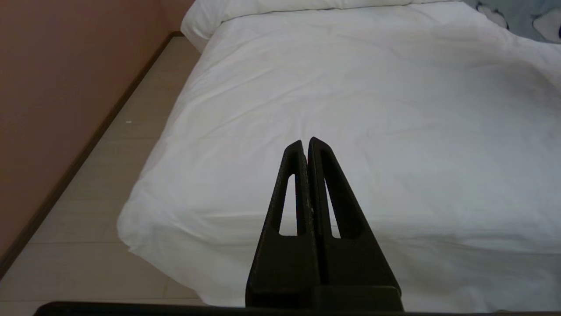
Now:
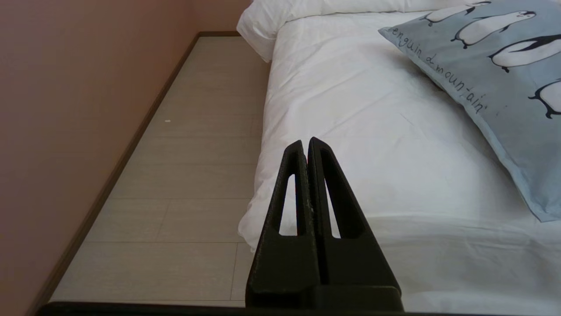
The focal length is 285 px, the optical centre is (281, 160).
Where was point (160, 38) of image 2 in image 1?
[122, 40]
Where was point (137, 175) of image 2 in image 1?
[91, 176]
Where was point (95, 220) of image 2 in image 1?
[43, 222]
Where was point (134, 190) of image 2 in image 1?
[86, 191]
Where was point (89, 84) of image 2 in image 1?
[33, 87]
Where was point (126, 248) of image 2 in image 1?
[70, 248]
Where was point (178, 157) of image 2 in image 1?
[133, 158]
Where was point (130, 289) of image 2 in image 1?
[67, 289]
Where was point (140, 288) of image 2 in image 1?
[77, 288]
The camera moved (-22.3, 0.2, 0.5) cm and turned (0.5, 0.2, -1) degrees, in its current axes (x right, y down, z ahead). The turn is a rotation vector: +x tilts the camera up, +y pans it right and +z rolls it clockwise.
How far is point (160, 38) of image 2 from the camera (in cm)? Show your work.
Same point in image 1: (122, 40)
Lens distortion: small
Without the rotation = (122, 40) rotated by (-0.5, -0.2, 1) degrees = (123, 40)
Parallax in x = 123 − 160 = -37 px
Pixels from centre = 123 − 281 = -158 px
Depth = (focal length × move right − pixels from centre × move ahead) ÷ parallax = (285 × (-22.3) − (-158) × 0.5) ÷ (-37) = (-6355.5 − (-79)) ÷ (-37) = -6276.5 ÷ (-37) = 169.6 cm
